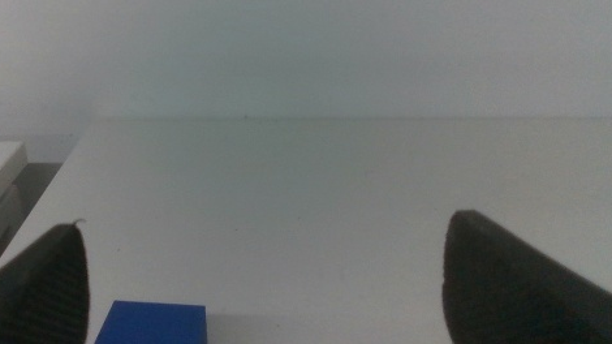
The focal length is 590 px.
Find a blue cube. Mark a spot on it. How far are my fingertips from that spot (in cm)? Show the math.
Where the fingertips would meet: at (270, 254), depth ≈ 11.9 cm
Blue cube: at (151, 322), depth ≈ 30.2 cm
Forward = object depth - fingertip depth = 30.2 - 11.9 = 18.3 cm
Right of the fingertips ≈ -5.5 cm
Down from the fingertips ≈ 7.9 cm
Distance = √(forward² + right² + down²) = √(18.3² + (-5.5)² + 7.9²) = 20.7 cm
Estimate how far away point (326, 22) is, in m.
0.611
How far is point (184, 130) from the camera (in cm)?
63.9
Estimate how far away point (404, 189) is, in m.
0.519
